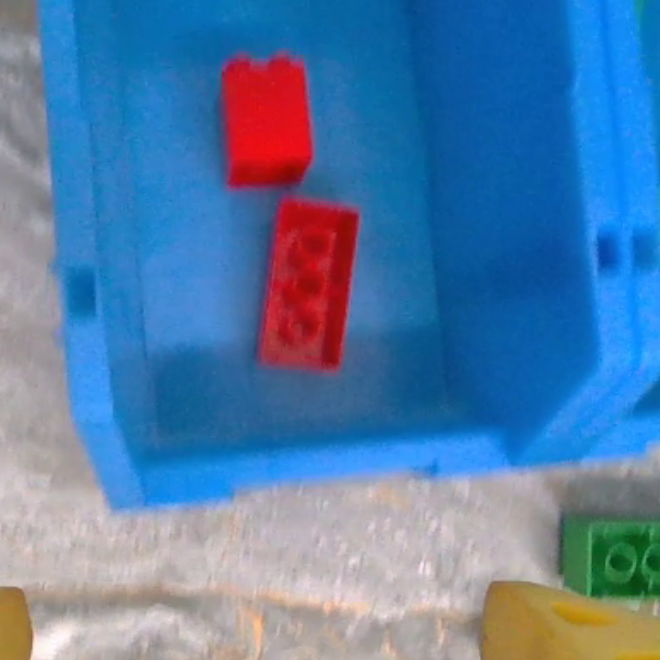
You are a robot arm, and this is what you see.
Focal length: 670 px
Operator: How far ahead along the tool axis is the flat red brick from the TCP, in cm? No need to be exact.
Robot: Approximately 19 cm.
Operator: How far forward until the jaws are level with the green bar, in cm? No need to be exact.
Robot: It's 15 cm.
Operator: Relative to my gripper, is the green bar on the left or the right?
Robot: I'd say right.
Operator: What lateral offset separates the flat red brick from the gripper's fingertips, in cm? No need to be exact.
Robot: 2 cm to the right, approximately.
